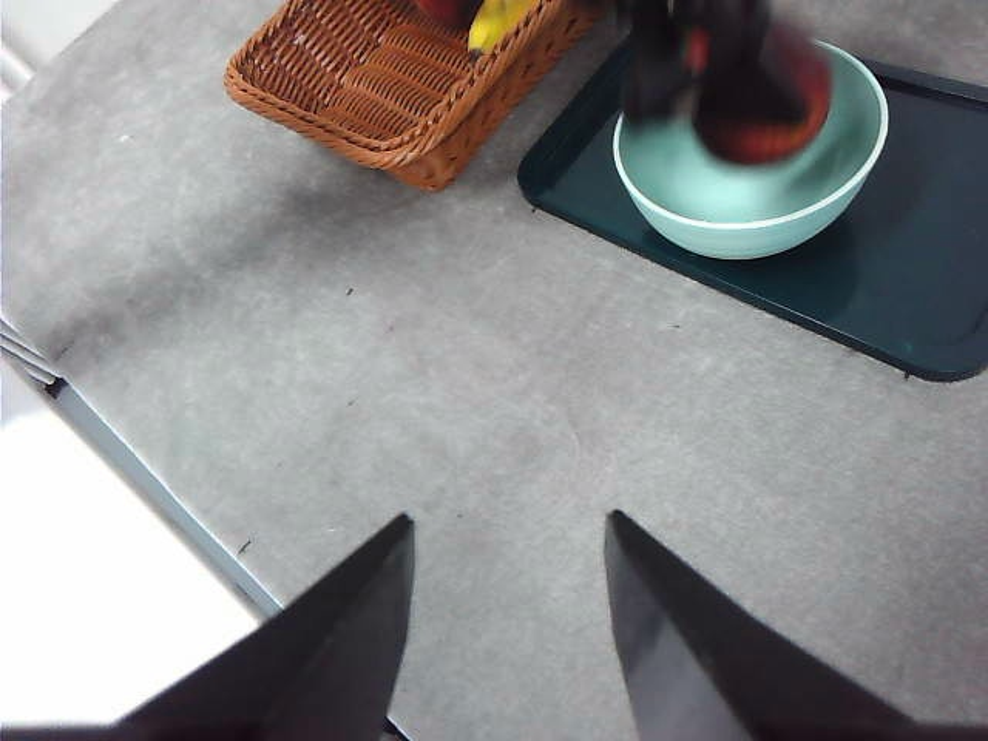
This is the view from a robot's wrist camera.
If the fingertips moved straight toward the dark tray at <889, 284> and could travel 10 cm, would they fall short of it?
(a) No
(b) Yes
(b)

Keeping the yellow banana at <488, 27> where it is, which way must the dark tray at <889, 284> be moved to reach it, right or left?
(a) left
(b) right
(a)

Which way does the yellow banana at <488, 27> have to go in the picture to reach the dark tray at <889, 284>? Up or down?
(a) down
(b) up
(a)

